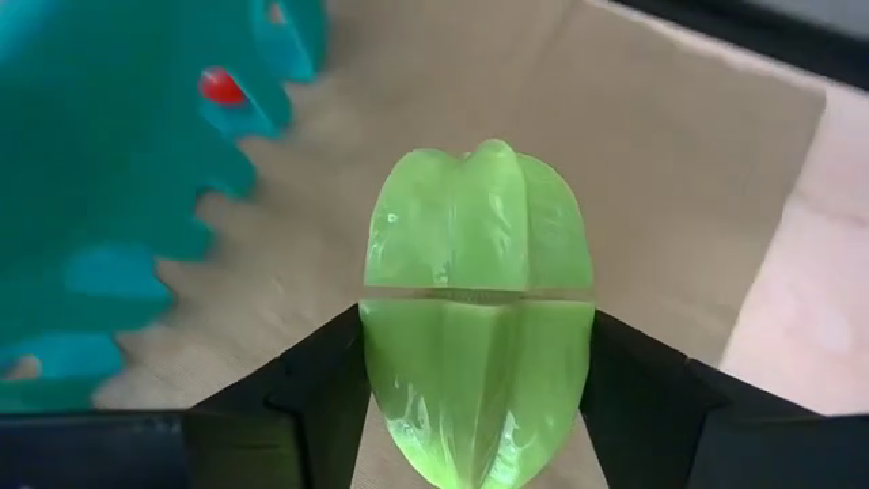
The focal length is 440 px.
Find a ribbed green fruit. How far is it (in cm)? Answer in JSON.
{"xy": [478, 319], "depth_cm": 8.2}
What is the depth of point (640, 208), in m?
0.16
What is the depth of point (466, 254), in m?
0.08
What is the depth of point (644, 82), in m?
0.17
